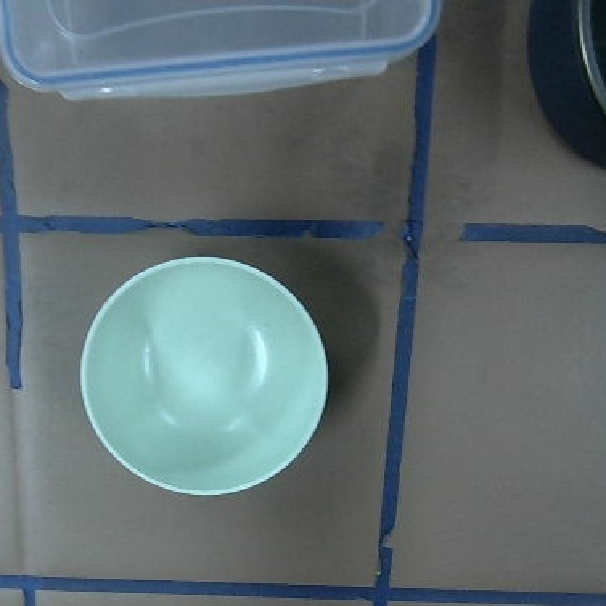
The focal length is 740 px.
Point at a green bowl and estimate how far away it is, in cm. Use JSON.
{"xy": [206, 373], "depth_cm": 45.8}
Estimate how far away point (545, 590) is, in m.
0.493
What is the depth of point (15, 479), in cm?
48.5
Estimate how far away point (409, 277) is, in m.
0.441
